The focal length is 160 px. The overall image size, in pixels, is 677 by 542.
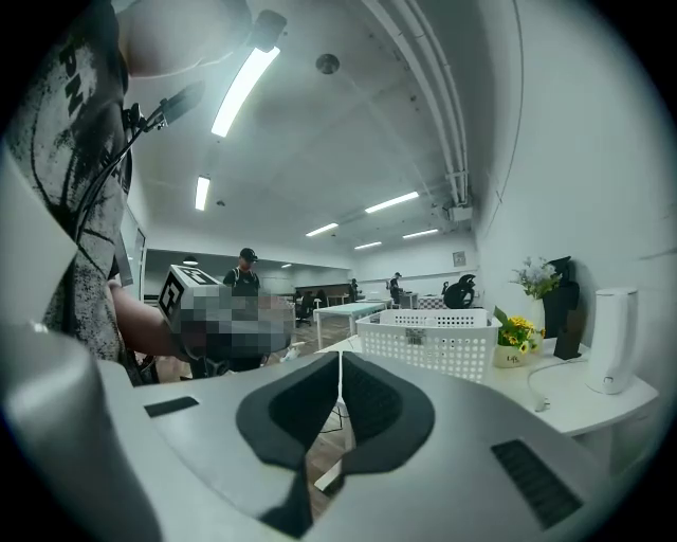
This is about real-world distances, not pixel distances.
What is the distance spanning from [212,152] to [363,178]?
11.088ft

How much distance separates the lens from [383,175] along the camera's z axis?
343.9 cm

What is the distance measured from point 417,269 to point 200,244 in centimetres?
762.8

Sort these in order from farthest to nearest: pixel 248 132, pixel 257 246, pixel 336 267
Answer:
pixel 336 267 → pixel 257 246 → pixel 248 132

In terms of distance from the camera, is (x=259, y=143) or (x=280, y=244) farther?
(x=280, y=244)

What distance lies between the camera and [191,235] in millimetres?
3513

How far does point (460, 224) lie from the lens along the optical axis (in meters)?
5.05

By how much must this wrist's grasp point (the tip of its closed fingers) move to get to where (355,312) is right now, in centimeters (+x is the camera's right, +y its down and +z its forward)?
(24.9, 57.9, 229.2)

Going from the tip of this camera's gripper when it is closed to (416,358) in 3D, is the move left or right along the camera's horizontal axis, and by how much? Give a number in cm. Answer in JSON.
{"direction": "right", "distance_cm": 18.3}

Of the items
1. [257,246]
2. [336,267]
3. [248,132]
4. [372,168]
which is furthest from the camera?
[336,267]

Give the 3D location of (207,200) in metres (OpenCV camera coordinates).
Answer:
(-3.827, -2.056, 3.639)

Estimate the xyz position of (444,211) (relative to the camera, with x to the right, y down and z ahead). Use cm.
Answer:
(288.9, -166.8, 381.7)

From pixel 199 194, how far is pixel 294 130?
6.818ft

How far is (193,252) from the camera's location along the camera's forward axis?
11.620 feet

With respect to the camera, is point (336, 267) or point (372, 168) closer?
point (372, 168)

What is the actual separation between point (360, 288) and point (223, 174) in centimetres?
580.8

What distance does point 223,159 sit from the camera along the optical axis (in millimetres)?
2467

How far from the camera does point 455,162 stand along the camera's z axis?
1.92 m

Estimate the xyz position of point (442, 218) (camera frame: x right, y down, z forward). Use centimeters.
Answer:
(326.6, -168.8, 446.6)

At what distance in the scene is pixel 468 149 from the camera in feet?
6.92

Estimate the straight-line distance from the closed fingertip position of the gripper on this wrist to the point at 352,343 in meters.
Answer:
0.81

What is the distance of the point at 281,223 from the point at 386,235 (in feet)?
13.35

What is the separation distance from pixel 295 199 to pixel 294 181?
2.647 ft

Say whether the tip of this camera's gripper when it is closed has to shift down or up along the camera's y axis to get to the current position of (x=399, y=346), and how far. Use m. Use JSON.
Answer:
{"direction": "down", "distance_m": 0.127}

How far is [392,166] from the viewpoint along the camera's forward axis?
3.13m

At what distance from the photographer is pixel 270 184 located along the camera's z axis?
3.58 metres

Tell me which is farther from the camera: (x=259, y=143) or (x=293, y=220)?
(x=293, y=220)
